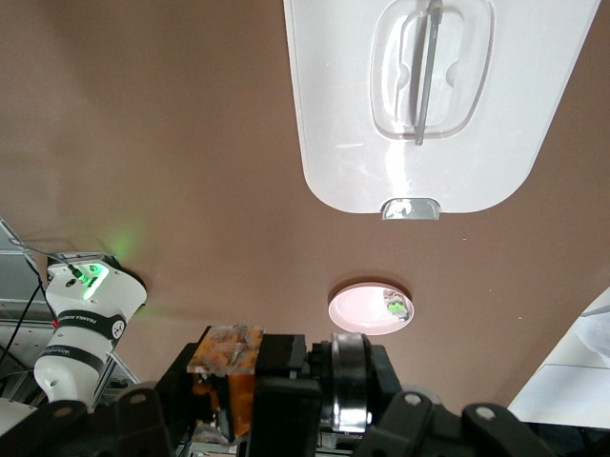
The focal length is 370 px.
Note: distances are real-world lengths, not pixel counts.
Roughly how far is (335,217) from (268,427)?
0.541m

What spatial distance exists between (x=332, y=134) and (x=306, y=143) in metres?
0.029

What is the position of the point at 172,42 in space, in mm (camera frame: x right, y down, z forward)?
(-172, -243, 467)

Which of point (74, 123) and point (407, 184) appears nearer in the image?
point (407, 184)

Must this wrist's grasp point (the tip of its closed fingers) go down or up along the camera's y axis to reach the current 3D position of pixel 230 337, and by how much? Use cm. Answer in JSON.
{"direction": "up", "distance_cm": 2.2}

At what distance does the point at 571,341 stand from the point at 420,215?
70.5 centimetres

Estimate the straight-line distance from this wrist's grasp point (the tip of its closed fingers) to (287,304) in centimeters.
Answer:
69.3

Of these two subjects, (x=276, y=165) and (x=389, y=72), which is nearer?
(x=389, y=72)

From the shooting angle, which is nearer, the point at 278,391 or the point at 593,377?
the point at 278,391

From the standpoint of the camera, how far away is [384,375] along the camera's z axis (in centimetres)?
12.9

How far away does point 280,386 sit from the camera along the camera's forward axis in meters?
0.118

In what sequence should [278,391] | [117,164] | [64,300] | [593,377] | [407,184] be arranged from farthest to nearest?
[593,377]
[64,300]
[117,164]
[407,184]
[278,391]

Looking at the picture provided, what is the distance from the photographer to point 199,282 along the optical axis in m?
0.820

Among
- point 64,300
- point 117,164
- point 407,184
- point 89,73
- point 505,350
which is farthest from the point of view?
point 505,350

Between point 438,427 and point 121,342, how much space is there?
1.150 metres

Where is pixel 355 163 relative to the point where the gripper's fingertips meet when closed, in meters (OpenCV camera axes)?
(0.060, -0.136, 0.226)

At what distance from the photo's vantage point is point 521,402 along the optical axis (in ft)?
3.619

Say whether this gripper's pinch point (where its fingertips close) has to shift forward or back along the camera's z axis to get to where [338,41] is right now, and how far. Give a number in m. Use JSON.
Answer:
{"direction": "forward", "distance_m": 0.144}

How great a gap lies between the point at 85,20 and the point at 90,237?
1.427 feet

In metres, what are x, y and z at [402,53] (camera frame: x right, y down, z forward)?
(0.080, -0.151, 0.311)

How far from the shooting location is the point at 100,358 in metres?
0.720

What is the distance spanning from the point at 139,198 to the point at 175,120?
0.624 ft

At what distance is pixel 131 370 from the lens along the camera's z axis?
3.935ft

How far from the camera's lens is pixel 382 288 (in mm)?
758

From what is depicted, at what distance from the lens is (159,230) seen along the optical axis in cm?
71.6

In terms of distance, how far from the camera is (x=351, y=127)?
1.190 ft

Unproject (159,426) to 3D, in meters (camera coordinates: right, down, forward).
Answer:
(-0.038, 0.049, 0.093)
